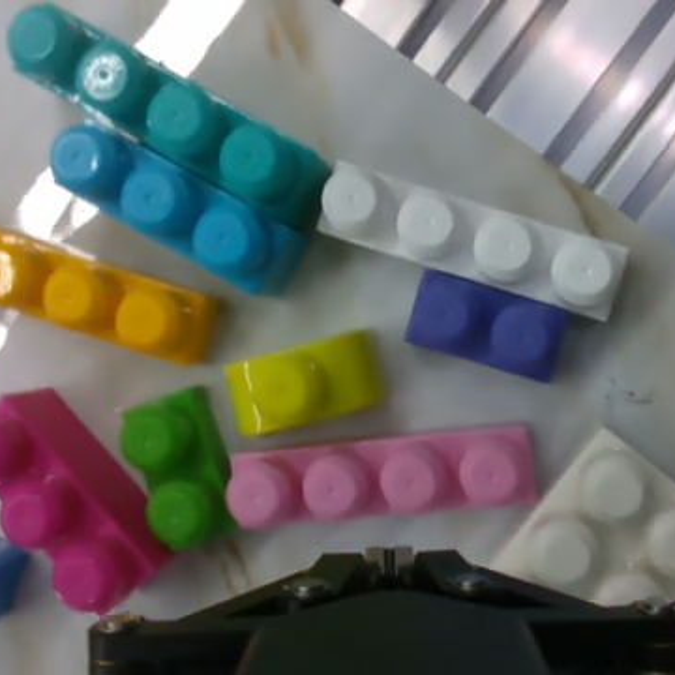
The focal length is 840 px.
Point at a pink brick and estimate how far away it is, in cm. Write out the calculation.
Position in the image: (27, 452)
Edges: (12, 539), (110, 454)
Apparent span = sqrt((110 - 12)^2 + (539 - 454)^2) = 130 px
Actual span: about 5.5 cm
Depth = focal length * actual span / apparent span = 840 * 5.5 / 130 = 35.5 cm
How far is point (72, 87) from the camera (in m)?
0.334
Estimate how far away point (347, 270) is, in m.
0.373
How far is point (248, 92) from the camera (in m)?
0.375
